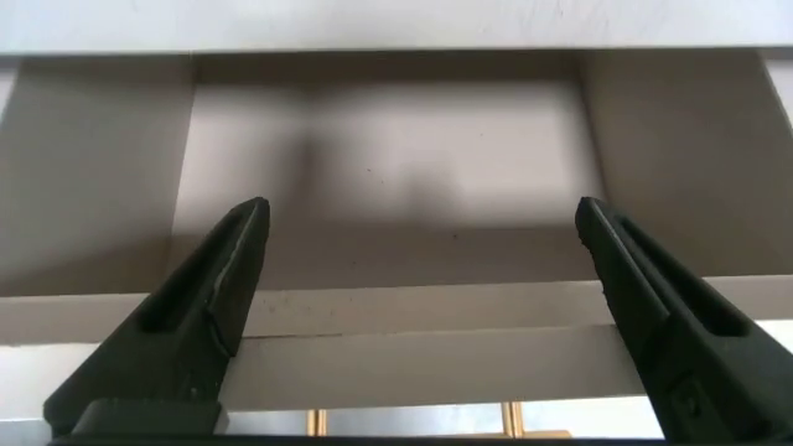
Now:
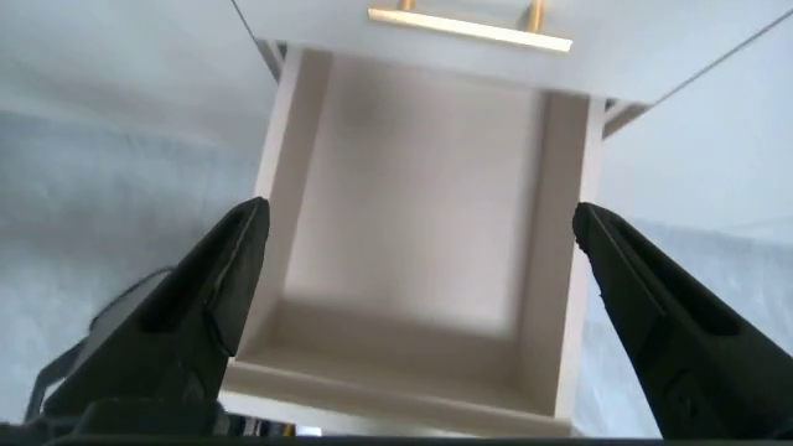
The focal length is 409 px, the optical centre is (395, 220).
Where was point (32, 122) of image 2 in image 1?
out of view
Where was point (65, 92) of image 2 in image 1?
out of view
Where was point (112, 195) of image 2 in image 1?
out of view
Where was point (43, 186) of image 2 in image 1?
out of view
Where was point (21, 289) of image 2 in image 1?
out of view
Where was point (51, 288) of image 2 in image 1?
out of view
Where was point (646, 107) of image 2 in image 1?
out of view
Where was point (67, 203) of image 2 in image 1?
out of view
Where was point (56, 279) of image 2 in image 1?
out of view
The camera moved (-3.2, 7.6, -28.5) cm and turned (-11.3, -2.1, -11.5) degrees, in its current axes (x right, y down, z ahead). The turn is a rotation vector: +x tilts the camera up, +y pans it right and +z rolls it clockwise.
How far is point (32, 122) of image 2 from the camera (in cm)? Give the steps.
In image 1: out of view, so can't triangulate
Depth by eye ≈ 91.6 cm
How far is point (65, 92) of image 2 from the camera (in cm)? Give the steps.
In image 1: out of view, so can't triangulate
Depth by eye ≈ 61.5 cm
